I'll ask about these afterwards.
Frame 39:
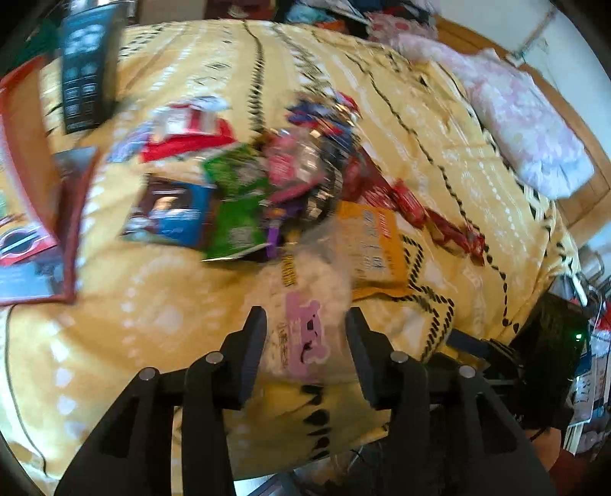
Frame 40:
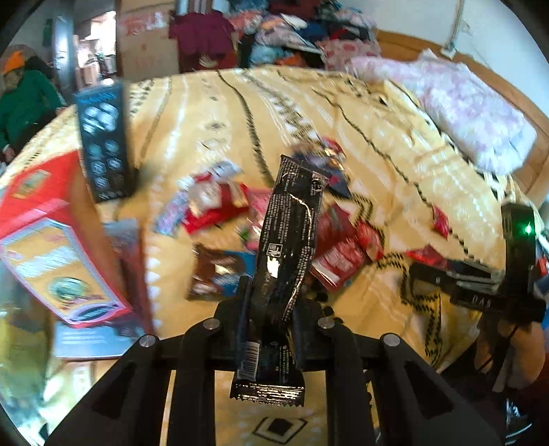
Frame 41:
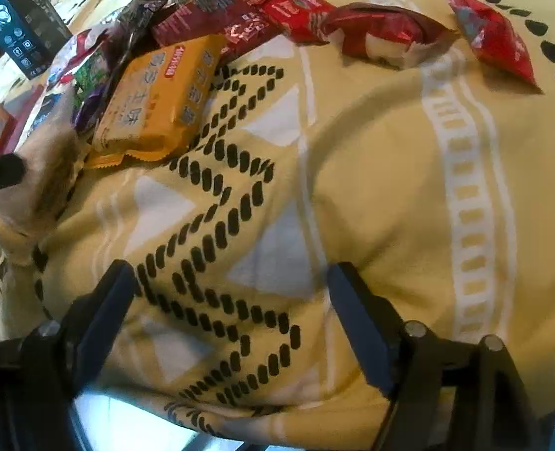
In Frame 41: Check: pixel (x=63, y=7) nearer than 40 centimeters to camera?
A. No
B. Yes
A.

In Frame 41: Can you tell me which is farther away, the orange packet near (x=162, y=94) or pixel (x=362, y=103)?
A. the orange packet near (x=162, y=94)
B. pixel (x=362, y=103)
A.

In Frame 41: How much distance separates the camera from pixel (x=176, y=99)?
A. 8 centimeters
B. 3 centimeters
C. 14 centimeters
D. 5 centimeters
C.

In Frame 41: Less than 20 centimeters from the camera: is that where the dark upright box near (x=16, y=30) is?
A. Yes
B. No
B.

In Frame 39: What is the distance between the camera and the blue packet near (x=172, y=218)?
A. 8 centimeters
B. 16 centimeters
B.

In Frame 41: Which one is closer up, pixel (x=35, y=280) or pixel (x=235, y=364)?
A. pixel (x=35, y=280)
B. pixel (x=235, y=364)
B.

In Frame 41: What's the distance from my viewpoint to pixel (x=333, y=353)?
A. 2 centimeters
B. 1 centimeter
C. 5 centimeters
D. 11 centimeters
D.

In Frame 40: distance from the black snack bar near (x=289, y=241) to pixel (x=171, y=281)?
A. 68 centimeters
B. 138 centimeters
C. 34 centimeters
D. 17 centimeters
D.

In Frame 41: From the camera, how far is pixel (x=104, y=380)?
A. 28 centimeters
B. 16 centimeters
B.

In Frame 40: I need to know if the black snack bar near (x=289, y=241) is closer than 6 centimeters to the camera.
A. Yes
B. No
B.

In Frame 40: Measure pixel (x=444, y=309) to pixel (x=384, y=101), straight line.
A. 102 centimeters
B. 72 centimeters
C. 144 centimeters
B.

